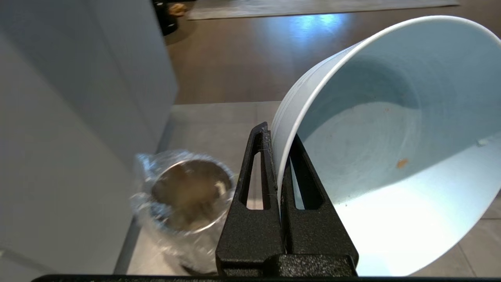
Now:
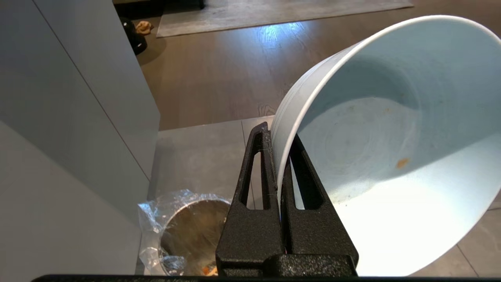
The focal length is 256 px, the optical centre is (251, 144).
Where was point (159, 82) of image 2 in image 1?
[183, 61]
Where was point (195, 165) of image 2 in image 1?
[205, 139]
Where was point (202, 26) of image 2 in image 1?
[233, 12]
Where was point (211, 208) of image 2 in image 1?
[205, 169]
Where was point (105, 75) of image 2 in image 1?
[124, 36]
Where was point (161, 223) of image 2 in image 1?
[155, 173]
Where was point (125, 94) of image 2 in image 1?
[142, 58]
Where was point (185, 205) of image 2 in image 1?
[180, 161]
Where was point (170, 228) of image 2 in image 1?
[163, 180]
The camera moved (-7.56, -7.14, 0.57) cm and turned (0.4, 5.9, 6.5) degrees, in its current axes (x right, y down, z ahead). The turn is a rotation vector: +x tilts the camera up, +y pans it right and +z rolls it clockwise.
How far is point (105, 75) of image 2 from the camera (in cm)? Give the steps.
Same point in image 1: (124, 36)
Lens distortion: small
Corrected for the turn = (124, 36) rotated by (-0.4, -5.9, -6.5) degrees = (77, 49)
Disparity in x = 77 - 105 = -28 px
Pixels from centre = 77 - 251 = -174 px
Depth = (focal length * move right - pixels from centre * move ahead) / disparity = (256 * (-7.56) - (-174) * 0.57) / (-28) = (-1935.36 - (-99.18)) / (-28) = -1836.18 / (-28) = 65.6 cm
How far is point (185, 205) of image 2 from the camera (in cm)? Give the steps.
Same point in image 1: (180, 161)
Lens distortion: small
Corrected for the turn = (180, 161) rotated by (-0.4, -5.9, -6.5) degrees = (153, 173)
Disparity in x = 153 - 185 = -32 px
Pixels from centre = 153 - 251 = -98 px
Depth = (focal length * move right - pixels from centre * move ahead) / disparity = (256 * (-7.56) - (-98) * 0.57) / (-32) = (-1935.36 - (-55.86)) / (-32) = -1879.5 / (-32) = 58.7 cm
